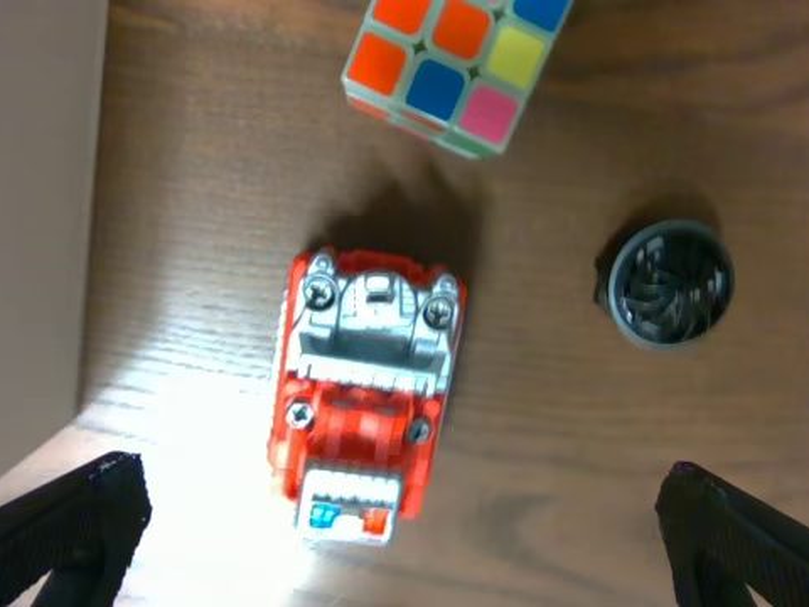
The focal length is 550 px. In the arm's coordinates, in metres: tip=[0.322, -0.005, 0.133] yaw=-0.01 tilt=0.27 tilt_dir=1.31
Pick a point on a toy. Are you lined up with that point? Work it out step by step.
Toy: at (373, 311)
Going straight down, the gripper lands at: (379, 366)
Error right in the picture ~ -0.001 m
Error up in the picture ~ 0.018 m
Picture right, in the arm's axes = (cos(yaw), sin(yaw)) = (cos(-0.01), sin(-0.01)) = (1.000, -0.010)
Picture up, in the arm's axes = (-sin(yaw), cos(yaw)) = (0.010, 1.000)
Move = error right * picture right + error up * picture up = -0.001 * (1.000, -0.010) + 0.018 * (0.010, 1.000) = (-0.001, 0.018) m
New position = tip + move = (0.322, -0.005) + (-0.001, 0.018) = (0.321, 0.013) m
Distance to move = sqrt((-0.001)**2 + 0.018**2) = 0.018 m
Lined up (within 0.02 m)? 0.018 < 0.02, so yes
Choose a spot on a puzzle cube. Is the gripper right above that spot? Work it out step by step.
Puzzle cube: at (447, 56)
Going straight down, the gripper lands at: (379, 366)
Error right in the picture ~ 0.021 m
Error up in the picture ~ 0.095 m
Picture right, in the arm's axes = (cos(yaw), sin(yaw)) = (cos(-0.01), sin(-0.01)) = (1.000, -0.010)
Picture up, in the arm's axes = (-sin(yaw), cos(yaw)) = (0.010, 1.000)
Move = error right * picture right + error up * picture up = 0.021 * (1.000, -0.010) + 0.095 * (0.010, 1.000) = (0.022, 0.095) m
New position = tip + move = (0.322, -0.005) + (0.022, 0.095) = (0.344, 0.090) m
Distance to move = sqrt(0.022**2 + 0.095**2) = 0.098 m
Lined up (within 0.02 m)? 0.098 >= 0.02, so no
